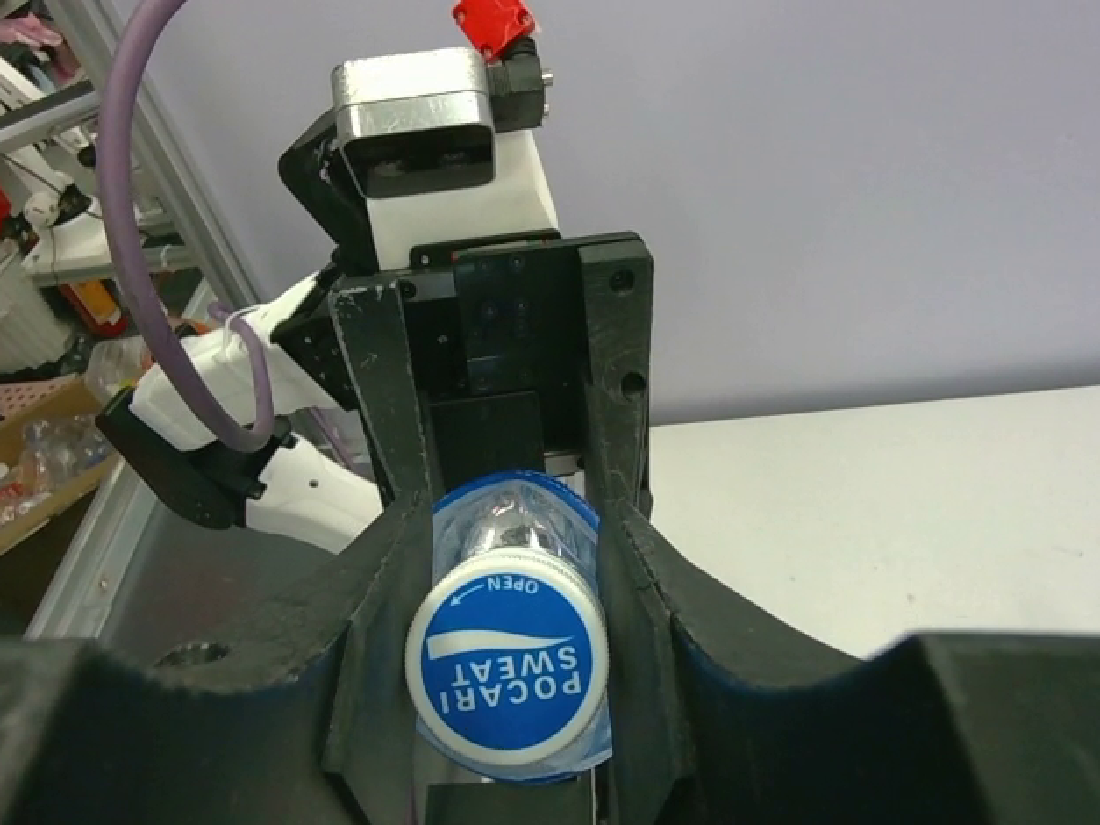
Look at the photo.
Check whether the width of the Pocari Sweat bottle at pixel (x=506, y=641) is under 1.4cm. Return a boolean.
False
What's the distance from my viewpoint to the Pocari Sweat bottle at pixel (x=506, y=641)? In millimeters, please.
About 106mm
